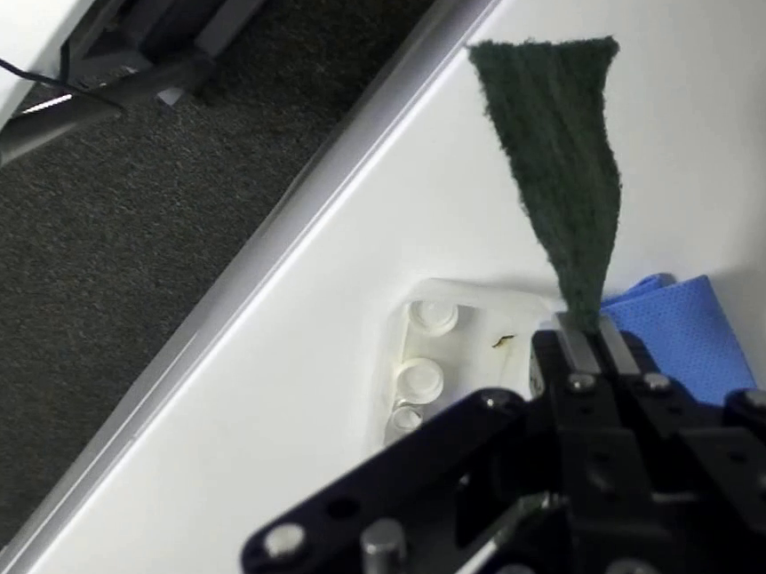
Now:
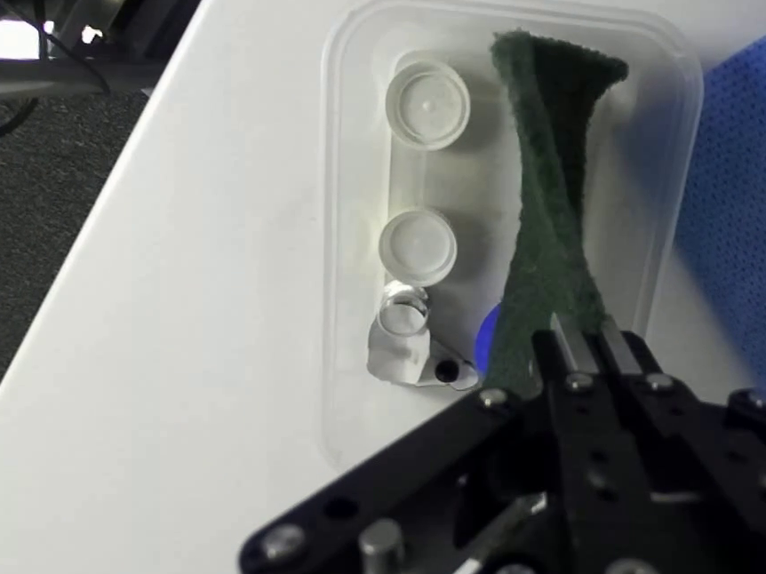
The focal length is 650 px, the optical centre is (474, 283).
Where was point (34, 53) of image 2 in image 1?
[54, 65]
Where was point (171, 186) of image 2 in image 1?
[269, 337]
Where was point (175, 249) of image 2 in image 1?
[266, 370]
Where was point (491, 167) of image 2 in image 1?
[467, 339]
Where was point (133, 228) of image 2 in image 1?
[241, 358]
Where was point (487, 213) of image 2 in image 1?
[461, 363]
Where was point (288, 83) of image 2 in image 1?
[349, 289]
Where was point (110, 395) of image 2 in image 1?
[212, 448]
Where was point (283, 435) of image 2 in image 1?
[320, 475]
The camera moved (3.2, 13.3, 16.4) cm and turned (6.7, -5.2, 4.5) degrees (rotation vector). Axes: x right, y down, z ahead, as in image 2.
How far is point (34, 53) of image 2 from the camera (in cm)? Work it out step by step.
Match in image 1: (54, 65)
Lens distortion: small
Corrected for the turn = (54, 65) rotated by (-6.7, 5.2, -4.5) degrees = (132, 184)
Parallax in y = 184 − 53 = 131 px
Pixels from centre = 184 − 283 = -99 px
Depth = (focal length × move down − pixels from centre × move ahead) / parallax = (650 × 13.3 − (-99) × 16.4) / 131 = (8645 − (-1623.6)) / 131 = 10268.6 / 131 = 78.4 cm
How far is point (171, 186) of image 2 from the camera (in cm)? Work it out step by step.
Match in image 1: (269, 337)
Lens distortion: small
Corrected for the turn = (269, 337) rotated by (-6.7, 5.2, -4.5) degrees = (337, 426)
Parallax in y = 426 − 186 = 240 px
Pixels from centre = 426 − 283 = 143 px
Depth = (focal length × move down − pixels from centre × move ahead) / parallax = (650 × 13.3 − 143 × 16.4) / 240 = (8645 − 2345.2) / 240 = 6299.8 / 240 = 26.2 cm
